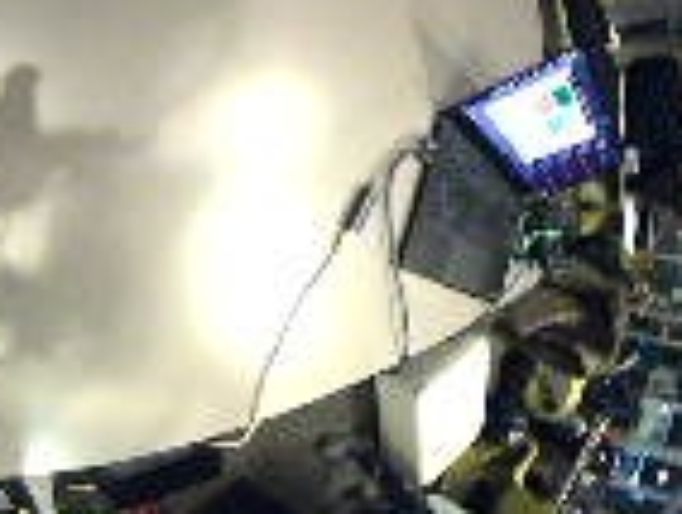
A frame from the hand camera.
sensor-to-pixel (497, 122) distance (centimeters): 54
pixel (122, 338) vs pixel (439, 213) farther: pixel (439, 213)
distance camera to pixel (357, 165) (centimeters): 45
farther from camera (pixel (151, 40) vs pixel (266, 329)): pixel (266, 329)
camera depth of pixel (386, 108) (centimeters): 47
pixel (497, 122) distance from pixel (151, 40) (centimeters): 51
distance pixel (266, 329) to pixel (357, 165) (centimeters): 23
